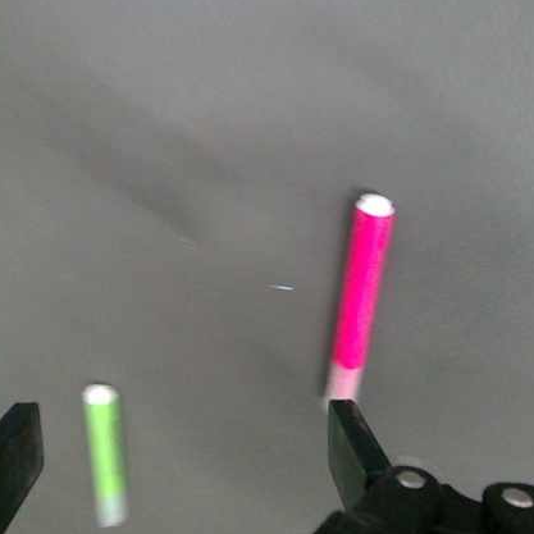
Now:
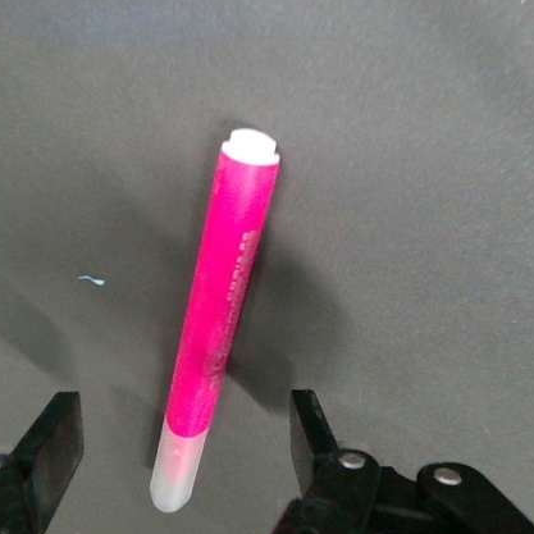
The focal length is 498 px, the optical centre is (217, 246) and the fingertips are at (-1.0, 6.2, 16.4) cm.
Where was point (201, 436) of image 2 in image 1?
[361, 370]
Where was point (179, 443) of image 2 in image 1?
[345, 374]
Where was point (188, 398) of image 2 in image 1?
[350, 342]
